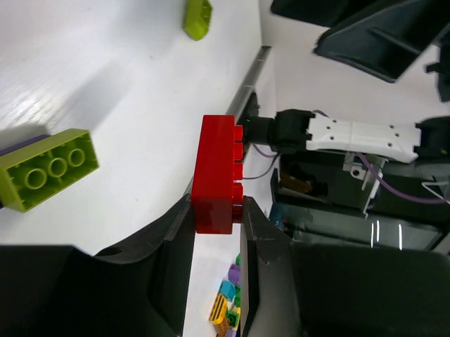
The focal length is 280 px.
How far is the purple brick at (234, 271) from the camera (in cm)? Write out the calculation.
True size ~ 4.7 cm
Opposite edges: (234, 265), (234, 283)
Size in pixels = 283 - 265 = 18 px
Distance from the camera = focal length * true size / size in pixels = 280 * 4.7 / 18 = 73.1 cm
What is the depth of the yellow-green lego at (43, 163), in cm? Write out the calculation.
True size ~ 3.5 cm
Opposite edges: (35, 143), (55, 193)
Size in pixels = sqrt((55 - 35)**2 + (193 - 143)**2) = 54 px
Distance from the camera = focal length * true size / size in pixels = 280 * 3.5 / 54 = 18.1 cm
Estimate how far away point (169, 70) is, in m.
0.338
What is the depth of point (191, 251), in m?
0.130
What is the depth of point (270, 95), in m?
0.809
